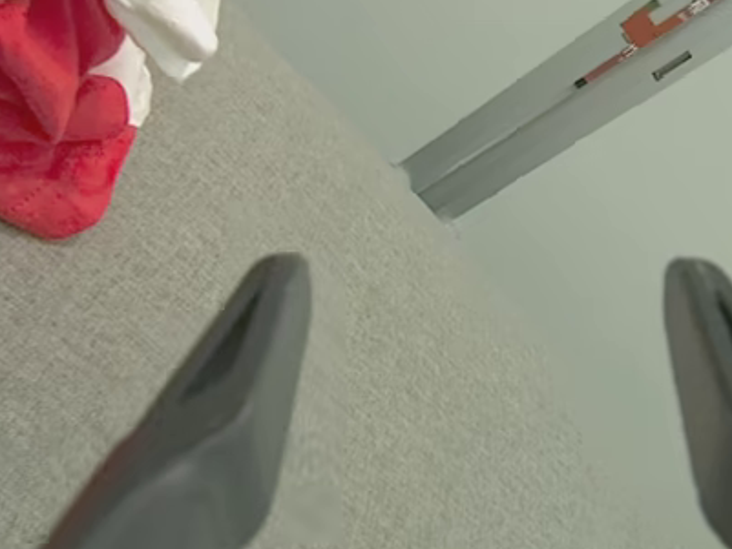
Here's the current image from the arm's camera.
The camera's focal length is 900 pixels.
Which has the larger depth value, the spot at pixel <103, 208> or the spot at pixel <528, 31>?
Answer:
spot at pixel <528, 31>
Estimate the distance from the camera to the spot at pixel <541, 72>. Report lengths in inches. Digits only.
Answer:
28.6
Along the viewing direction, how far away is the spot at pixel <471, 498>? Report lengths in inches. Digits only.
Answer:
13.6
